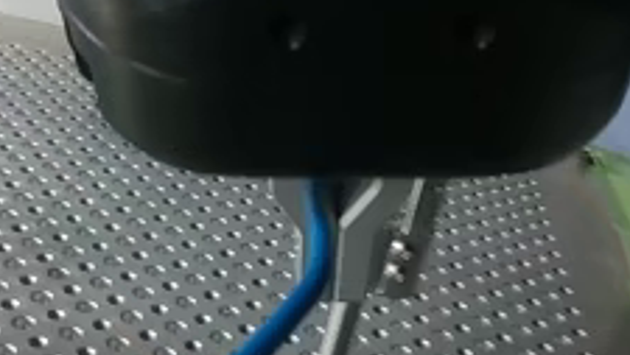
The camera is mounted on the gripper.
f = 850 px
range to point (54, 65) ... 60 cm
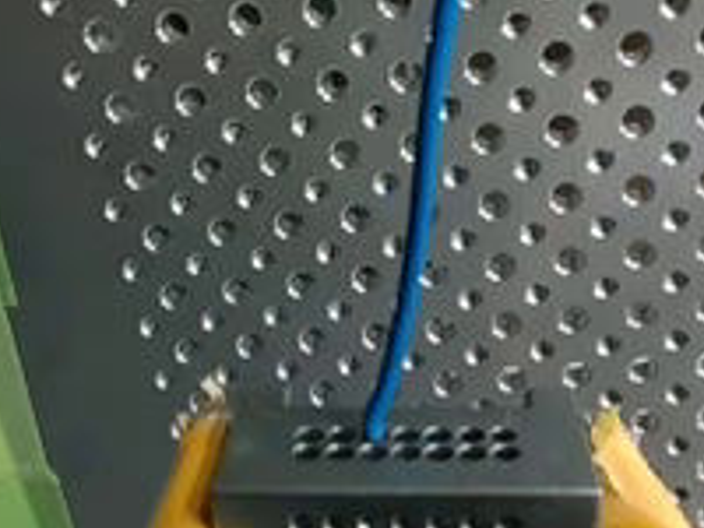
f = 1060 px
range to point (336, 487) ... 11 cm
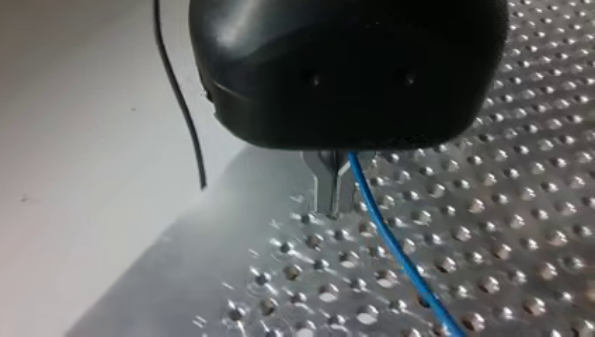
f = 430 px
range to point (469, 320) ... 18 cm
